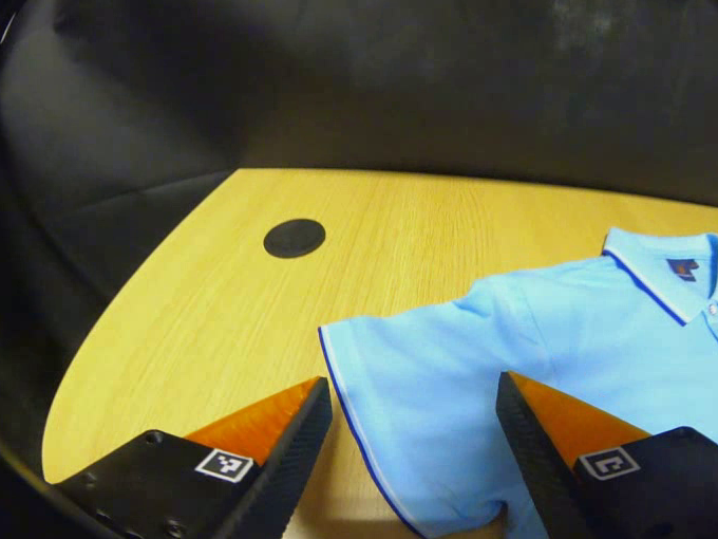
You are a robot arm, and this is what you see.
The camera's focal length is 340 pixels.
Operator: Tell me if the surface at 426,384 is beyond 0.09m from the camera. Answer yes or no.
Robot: Yes
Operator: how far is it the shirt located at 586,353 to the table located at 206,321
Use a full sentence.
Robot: Going straight from the shirt located at 586,353 to the table located at 206,321 covers 0.237m.
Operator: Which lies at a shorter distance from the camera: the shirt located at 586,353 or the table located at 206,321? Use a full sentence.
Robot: Between the shirt located at 586,353 and the table located at 206,321, the lens is nearest to the shirt.
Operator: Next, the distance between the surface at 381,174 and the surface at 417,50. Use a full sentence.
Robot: The distance of the surface at 381,174 from the surface at 417,50 is about 0.153m.
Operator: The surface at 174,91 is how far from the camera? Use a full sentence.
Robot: The camera sees the surface at 174,91 at a depth of 0.287m.
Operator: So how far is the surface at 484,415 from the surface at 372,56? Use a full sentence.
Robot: The real-world distance between the surface at 484,415 and the surface at 372,56 is approximately 0.316m.
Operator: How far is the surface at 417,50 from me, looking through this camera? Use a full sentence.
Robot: Seen from the camera, the surface at 417,50 lies at a depth of 0.230m.
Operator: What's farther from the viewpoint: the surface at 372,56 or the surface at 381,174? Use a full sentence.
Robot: Given the surface at 372,56 and the surface at 381,174, the farther one from the lens is the surface at 381,174.
